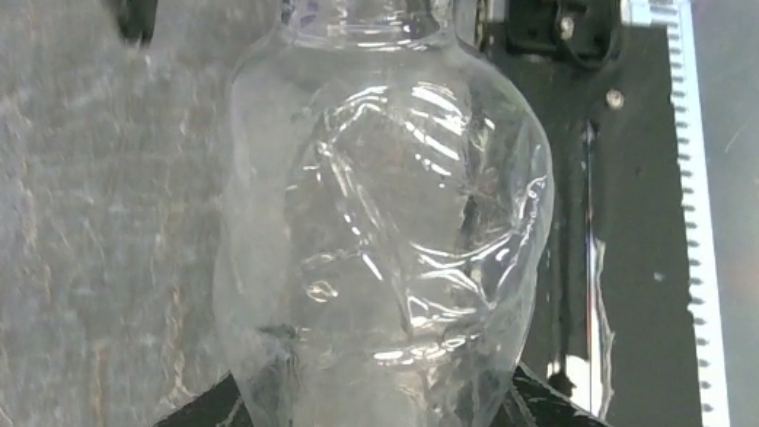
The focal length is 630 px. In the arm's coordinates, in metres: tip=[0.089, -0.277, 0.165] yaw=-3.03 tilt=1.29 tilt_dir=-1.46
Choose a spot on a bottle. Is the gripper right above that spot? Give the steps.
Bottle: at (388, 190)
Spot straight below the gripper: (383, 344)
Gap right in the image ≈ 0.001 m
Gap up in the image ≈ -0.003 m
Image right, in the arm's axes = (cos(yaw), sin(yaw)) = (cos(-3.03), sin(-3.03)) = (-0.994, -0.111)
Image up, in the arm's axes = (-sin(yaw), cos(yaw)) = (0.111, -0.994)
Move = gap right × image right + gap up × image up = 0.001 × (-0.994, -0.111) + (-0.003) × (0.111, -0.994) = (-0.001, 0.003) m
Target = tip + move = (0.089, -0.277) + (-0.001, 0.003) = (0.088, -0.274) m
Distance to move = √((-0.001)² + 0.003²) = 0.003 m
Lined up (within 0.02 m)? 0.003 < 0.02, so yes
